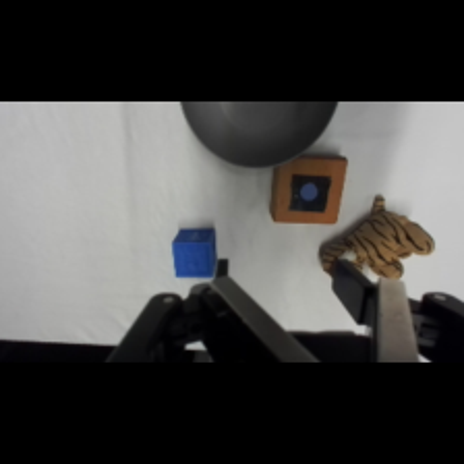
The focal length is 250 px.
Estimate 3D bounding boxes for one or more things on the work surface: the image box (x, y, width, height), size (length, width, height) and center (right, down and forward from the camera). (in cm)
1. tiger plush toy: [321, 197, 114, 83]; [12.7, 7.3, 7.3]; [19.9, 2.4, 36.4] cm
2. blue cube: [172, 230, 46, 48]; [6.1, 6.1, 4.9]; [-5.3, 2.9, 38.7] cm

